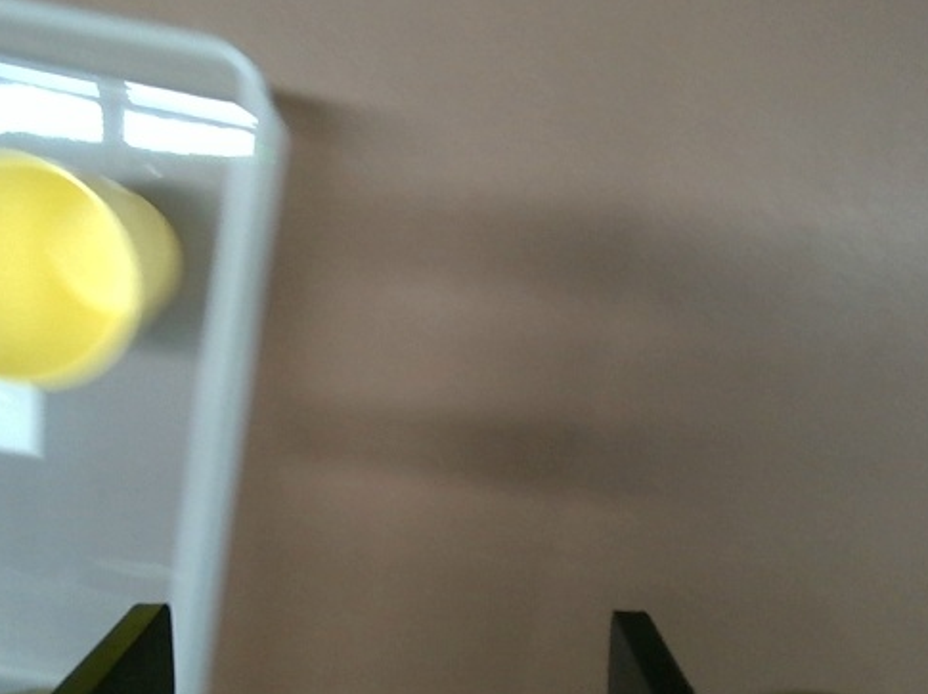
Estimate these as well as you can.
how much to nudge the hand left or right for the cup
I need it in millimeters. A rough figure will do. Count right as positive.
-156
What's the lateral misalignment of the bin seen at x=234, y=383 relative to the jaws (millimeters)? A rough figure will do. Count right as positive.
-85
Along the approach direction, how far must the gripper still advance to reach the bin (millimeters)? A rough figure will do.
181
